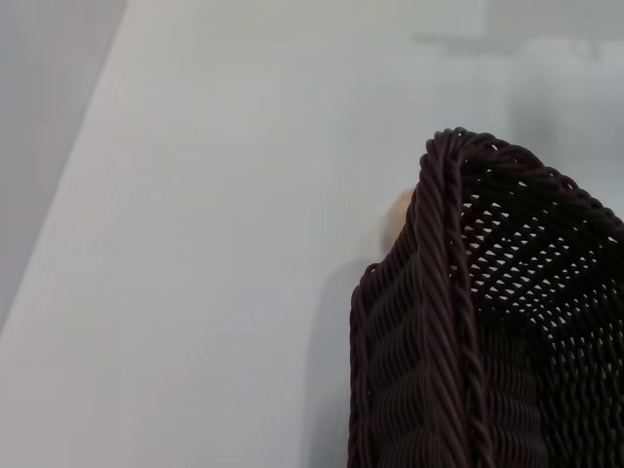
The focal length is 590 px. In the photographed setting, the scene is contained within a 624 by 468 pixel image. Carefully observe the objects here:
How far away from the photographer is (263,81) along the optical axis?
1.586ft

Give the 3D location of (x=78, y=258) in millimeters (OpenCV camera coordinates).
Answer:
(-161, 16, 424)

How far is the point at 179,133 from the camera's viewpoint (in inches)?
18.32

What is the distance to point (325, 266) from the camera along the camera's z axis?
41.5cm

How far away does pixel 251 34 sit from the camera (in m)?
0.503

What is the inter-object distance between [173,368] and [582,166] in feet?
1.074

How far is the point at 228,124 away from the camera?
1.532 feet

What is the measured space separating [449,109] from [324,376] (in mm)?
233

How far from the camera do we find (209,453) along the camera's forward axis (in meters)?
0.359

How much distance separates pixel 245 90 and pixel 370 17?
12.8 cm

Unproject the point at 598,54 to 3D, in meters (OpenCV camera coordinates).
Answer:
(0.239, -0.149, 0.490)

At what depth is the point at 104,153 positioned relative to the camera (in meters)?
0.461

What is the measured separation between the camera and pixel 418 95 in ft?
1.565

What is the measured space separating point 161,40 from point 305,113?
14.4 cm
